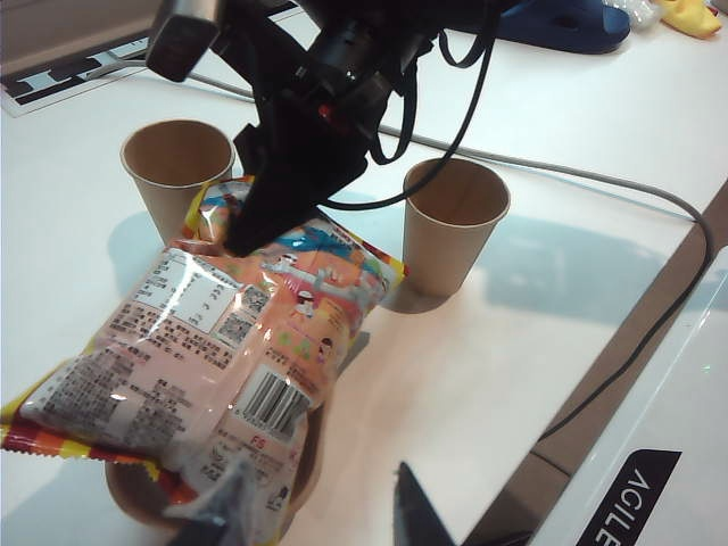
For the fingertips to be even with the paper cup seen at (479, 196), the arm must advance 0.309 meters.
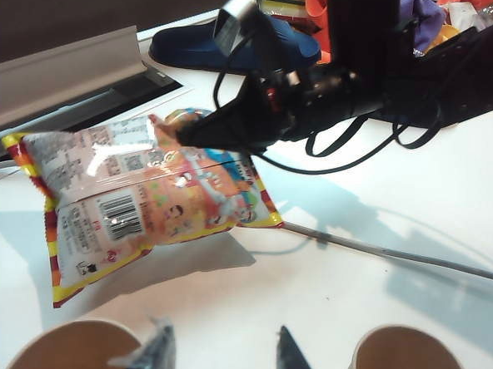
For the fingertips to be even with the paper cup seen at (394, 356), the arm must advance 0.113 meters.
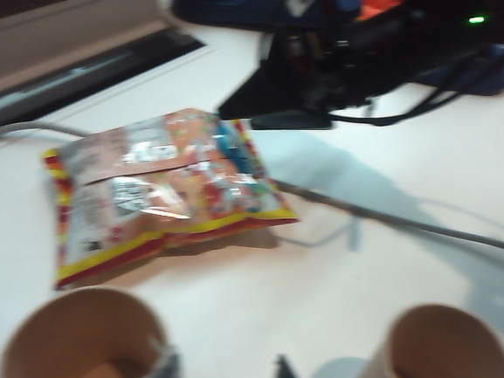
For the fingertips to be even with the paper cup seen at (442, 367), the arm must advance 0.118 meters.
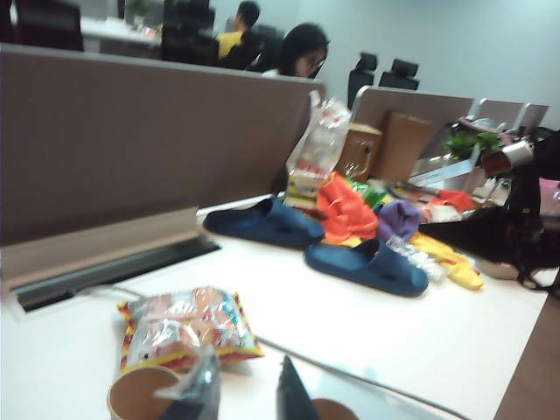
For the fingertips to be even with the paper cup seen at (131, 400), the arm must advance 0.212 meters.
